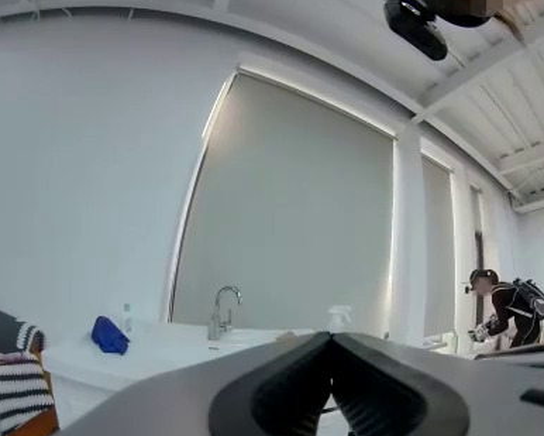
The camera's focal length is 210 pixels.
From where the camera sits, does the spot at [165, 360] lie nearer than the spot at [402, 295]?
yep

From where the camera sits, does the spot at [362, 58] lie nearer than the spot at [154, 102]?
nope

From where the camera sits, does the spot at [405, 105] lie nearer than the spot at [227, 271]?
nope

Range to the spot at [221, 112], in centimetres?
146 cm

